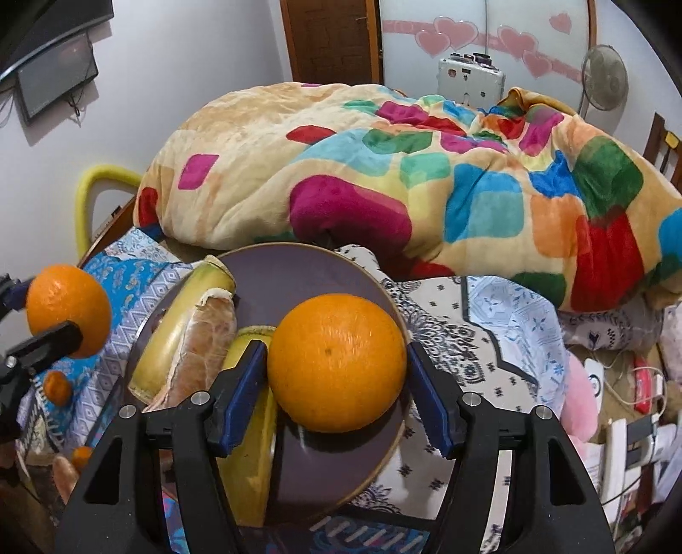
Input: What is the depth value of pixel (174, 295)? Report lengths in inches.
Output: Roughly 7.3 in.
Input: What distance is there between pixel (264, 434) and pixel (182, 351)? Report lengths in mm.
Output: Roughly 55 mm.
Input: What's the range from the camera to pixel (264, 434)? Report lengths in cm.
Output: Roughly 9.7 cm.
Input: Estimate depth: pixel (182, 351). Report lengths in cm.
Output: Roughly 11.0 cm.
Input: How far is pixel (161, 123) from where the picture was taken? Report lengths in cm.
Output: Roughly 103.1 cm.
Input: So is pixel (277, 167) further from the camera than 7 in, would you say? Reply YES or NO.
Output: YES.
